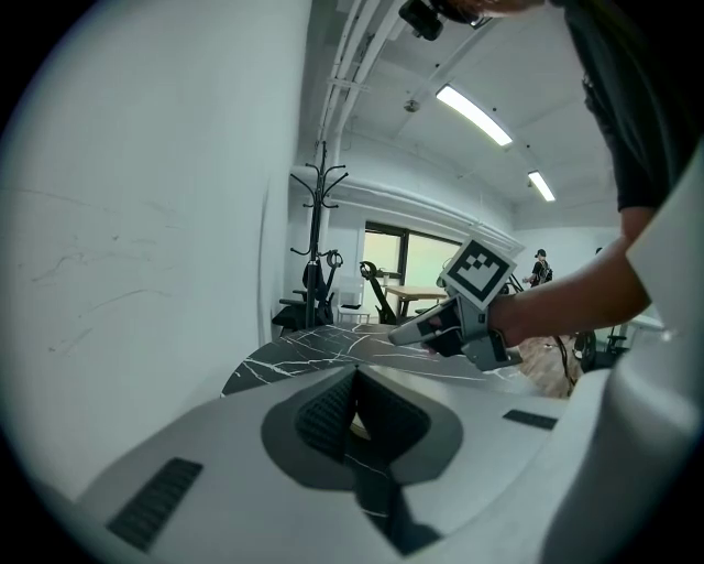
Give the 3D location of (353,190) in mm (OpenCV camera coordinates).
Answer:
(34, -1158, 1966)

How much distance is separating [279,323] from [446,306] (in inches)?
61.72

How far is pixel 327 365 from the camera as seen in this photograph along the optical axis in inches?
15.82

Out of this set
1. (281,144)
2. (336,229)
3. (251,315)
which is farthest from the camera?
(336,229)

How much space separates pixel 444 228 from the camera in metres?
3.117

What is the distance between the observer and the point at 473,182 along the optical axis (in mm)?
2865

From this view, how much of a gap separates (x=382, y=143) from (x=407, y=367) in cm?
313.3

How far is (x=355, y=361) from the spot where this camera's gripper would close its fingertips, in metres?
0.365

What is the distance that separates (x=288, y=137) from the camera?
120.1 cm

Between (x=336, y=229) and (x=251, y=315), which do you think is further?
(x=336, y=229)

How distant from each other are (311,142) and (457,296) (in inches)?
111.49

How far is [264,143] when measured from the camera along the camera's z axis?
2.206ft

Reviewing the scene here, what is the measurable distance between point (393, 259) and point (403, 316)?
1344 millimetres

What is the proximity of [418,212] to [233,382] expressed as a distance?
295.2cm

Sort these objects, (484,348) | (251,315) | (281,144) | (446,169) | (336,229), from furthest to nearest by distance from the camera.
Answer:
(446,169)
(336,229)
(281,144)
(251,315)
(484,348)

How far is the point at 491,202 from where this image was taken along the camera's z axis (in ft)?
10.070

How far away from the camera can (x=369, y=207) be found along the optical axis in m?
2.453

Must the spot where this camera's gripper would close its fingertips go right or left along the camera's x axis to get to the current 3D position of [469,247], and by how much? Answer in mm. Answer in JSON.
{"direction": "right", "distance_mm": 126}

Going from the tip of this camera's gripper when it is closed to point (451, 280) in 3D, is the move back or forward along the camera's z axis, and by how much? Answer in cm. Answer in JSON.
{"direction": "forward", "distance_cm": 6.2}

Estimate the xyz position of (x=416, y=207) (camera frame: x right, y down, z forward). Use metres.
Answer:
(1.005, -1.120, 2.333)

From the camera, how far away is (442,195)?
2638 mm

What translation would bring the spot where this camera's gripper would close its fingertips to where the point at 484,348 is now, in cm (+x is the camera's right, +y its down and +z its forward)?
(15.4, 3.0, 5.1)

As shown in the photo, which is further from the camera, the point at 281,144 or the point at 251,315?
the point at 281,144

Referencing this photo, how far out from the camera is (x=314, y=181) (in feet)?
6.057

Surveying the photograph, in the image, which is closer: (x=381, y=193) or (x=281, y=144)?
(x=281, y=144)

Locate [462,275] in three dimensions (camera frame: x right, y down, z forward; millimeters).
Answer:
(125, -5, 165)

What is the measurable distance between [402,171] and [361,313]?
7.748 feet
